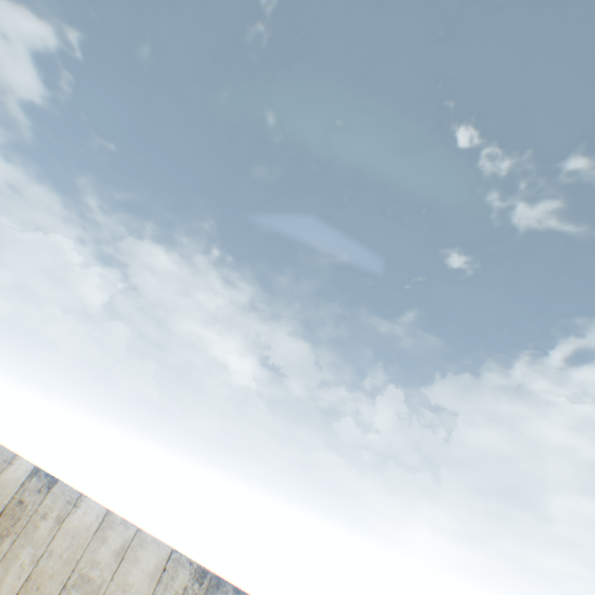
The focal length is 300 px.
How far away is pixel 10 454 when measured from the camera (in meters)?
10.3

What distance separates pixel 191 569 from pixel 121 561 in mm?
1975

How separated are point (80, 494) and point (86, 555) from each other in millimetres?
1694

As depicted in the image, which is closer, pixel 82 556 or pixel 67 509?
pixel 82 556

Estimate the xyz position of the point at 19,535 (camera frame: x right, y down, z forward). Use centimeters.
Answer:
(-790, 676, 844)

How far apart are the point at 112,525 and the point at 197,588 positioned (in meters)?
3.07

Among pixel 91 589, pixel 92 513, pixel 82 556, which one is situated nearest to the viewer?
pixel 91 589

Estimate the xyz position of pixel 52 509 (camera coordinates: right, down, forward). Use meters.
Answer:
(-7.13, 6.19, 8.66)

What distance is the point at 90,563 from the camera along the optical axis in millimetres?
7508

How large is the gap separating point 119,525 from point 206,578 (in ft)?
9.72

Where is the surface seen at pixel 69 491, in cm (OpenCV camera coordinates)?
(-683, 580, 890)

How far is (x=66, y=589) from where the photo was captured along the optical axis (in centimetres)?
728

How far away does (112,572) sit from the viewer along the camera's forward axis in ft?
23.8

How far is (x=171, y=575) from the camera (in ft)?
22.6

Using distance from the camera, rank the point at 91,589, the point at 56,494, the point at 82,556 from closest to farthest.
the point at 91,589
the point at 82,556
the point at 56,494

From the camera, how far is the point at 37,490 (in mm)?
9188

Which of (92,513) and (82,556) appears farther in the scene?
(92,513)

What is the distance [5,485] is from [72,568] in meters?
4.32

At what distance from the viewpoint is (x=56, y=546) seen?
8.00 m

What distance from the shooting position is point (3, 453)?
10461mm

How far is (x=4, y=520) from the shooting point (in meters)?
8.86

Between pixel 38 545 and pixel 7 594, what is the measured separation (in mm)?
1003

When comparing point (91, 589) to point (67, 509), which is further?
point (67, 509)
